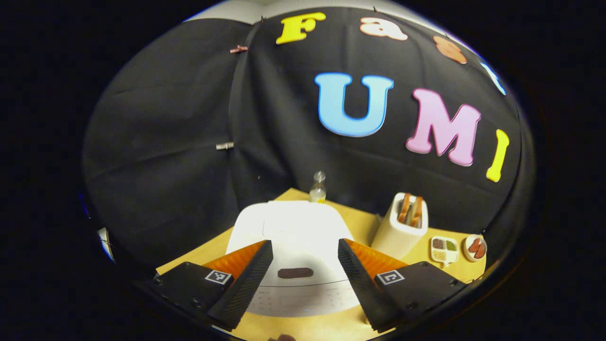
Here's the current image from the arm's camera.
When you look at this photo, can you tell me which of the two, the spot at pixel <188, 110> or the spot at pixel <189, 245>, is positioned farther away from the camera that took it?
The spot at pixel <189, 245>.

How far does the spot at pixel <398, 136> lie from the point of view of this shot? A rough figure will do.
~493 millimeters.

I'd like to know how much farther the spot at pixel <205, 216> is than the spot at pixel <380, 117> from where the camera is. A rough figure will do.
~243 millimeters.

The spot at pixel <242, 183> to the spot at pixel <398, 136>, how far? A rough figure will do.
~876 millimeters.

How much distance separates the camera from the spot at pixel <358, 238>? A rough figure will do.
~470 millimeters.

